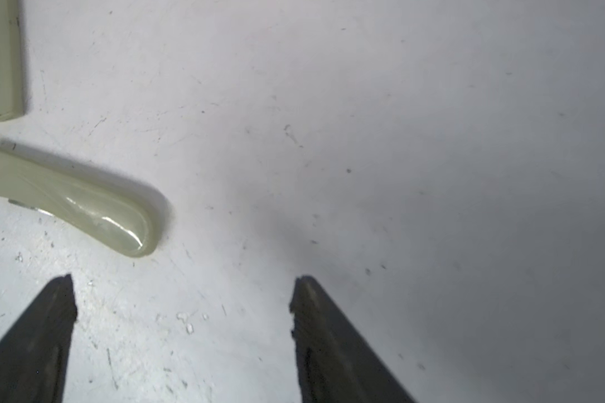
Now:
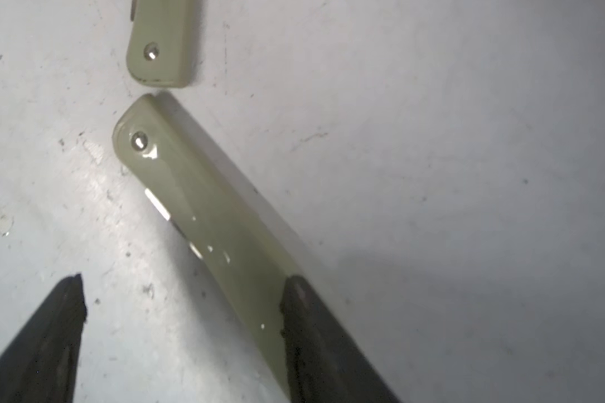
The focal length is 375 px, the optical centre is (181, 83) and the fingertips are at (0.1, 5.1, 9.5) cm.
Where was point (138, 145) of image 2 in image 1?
out of view
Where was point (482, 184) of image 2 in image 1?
[184, 120]
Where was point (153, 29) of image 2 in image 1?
out of view
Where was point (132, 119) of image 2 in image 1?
out of view
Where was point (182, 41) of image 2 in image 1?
[12, 87]
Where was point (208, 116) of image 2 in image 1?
[39, 130]
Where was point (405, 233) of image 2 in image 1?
[153, 162]
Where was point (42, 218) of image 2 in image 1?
out of view
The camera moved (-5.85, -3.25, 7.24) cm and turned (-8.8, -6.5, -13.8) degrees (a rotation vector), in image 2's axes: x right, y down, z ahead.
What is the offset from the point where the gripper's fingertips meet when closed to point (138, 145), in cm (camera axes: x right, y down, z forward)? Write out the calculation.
In image 1: out of view, so can't triangulate
Depth ~ 12.2 cm
Right of the camera = (x - centre x) * depth / focal length = (138 - 181) * 12.2 / 375 = -1.4 cm
Down from the camera = (y - centre y) * depth / focal length = (145 - 83) * 12.2 / 375 = 2.0 cm
From the fingertips = (right, down, depth) - fingertips = (-1.4, 2.0, 12.2) - (0.1, 5.1, 9.5) = (-1.5, -3.1, 2.7) cm
Between the fingers? no
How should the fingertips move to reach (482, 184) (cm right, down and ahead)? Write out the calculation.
In image 1: (184, 120)
Lens distortion: small
Corrected for the turn = (184, 120) rotated by (8.8, 6.5, 13.8) degrees = (224, 68)
Shift in x = 224 - 482 = -258 px
Pixels from centre = 224 - 181 = 43 px
Depth = (focal length * move right - pixels from centre * move ahead) / shift = (375 * (-5.85) - 43 * 7.24) / (-258) = (-2193.75 - 311.32) / (-258) = -2505.07 / (-258) = 9.7 cm
Right of the camera = (x - centre x) * depth / focal length = (482 - 181) * 9.7 / 375 = 7.8 cm
Down from the camera = (y - centre y) * depth / focal length = (184 - 83) * 9.7 / 375 = 2.6 cm
From the fingertips = (right, down, depth) - fingertips = (7.8, 2.6, 9.7) - (0.1, 5.1, 9.5) = (7.7, -2.5, 0.2) cm
Between the fingers? no
